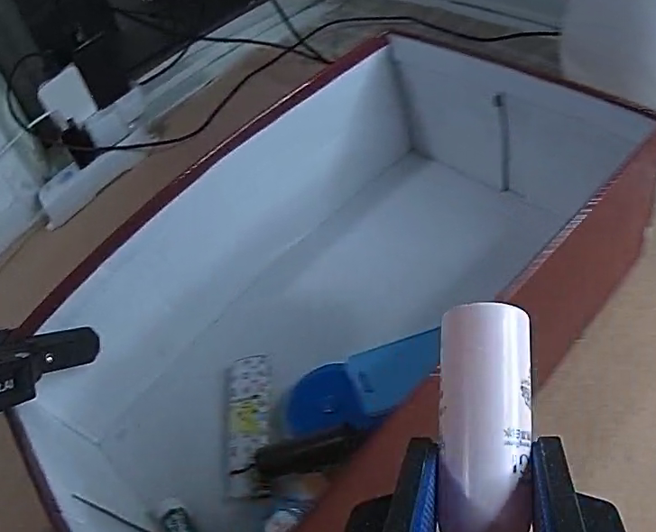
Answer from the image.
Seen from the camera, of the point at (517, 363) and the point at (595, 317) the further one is the point at (595, 317).
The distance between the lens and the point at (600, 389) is 10 inches.
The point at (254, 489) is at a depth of 10 inches.
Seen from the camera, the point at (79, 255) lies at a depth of 18 inches.
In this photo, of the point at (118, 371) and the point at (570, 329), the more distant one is the point at (118, 371).
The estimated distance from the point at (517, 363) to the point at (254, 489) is 8 inches.
